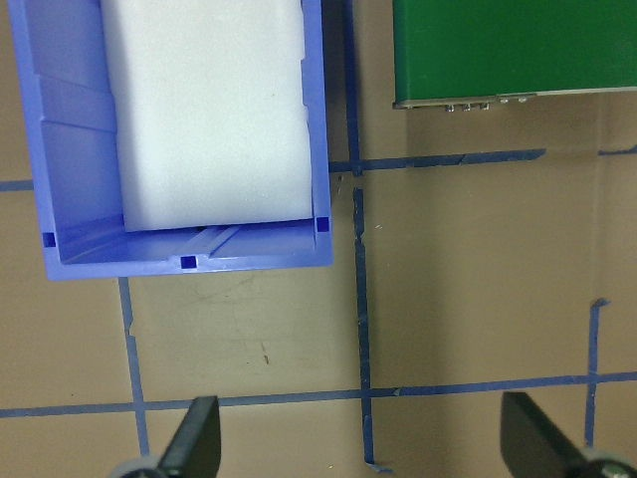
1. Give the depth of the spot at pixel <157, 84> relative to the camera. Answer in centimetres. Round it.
Roughly 40 cm
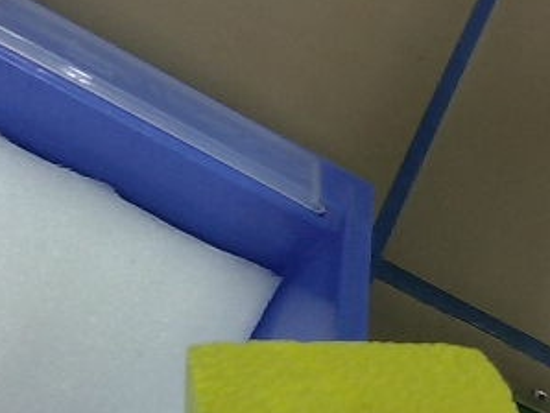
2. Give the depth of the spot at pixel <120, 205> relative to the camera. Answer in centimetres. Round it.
Roughly 35 cm
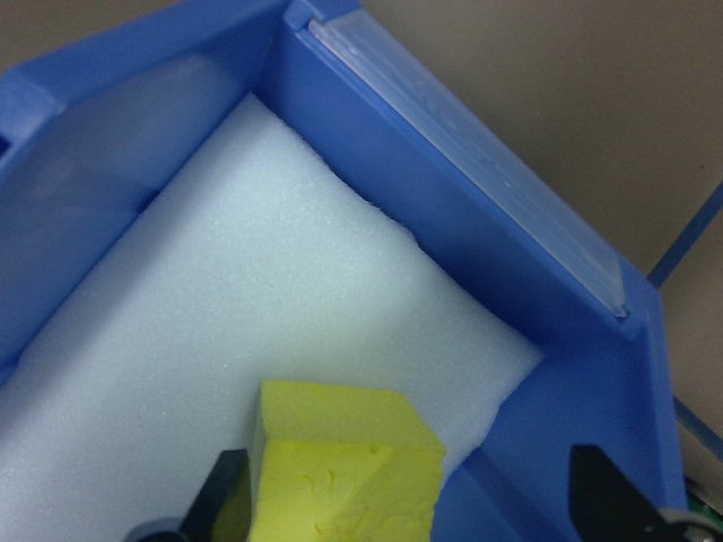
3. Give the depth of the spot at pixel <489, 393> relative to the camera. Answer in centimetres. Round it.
Roughly 23 cm
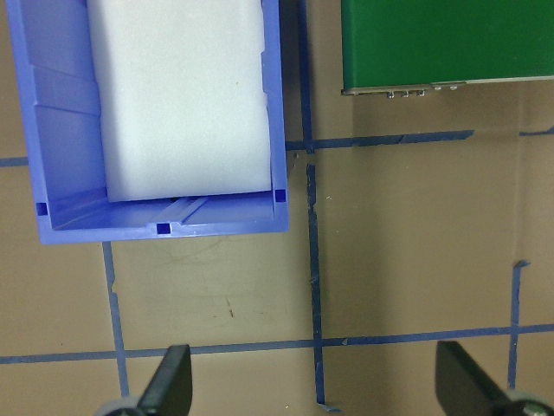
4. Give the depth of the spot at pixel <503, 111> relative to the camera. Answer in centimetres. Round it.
Roughly 44 cm
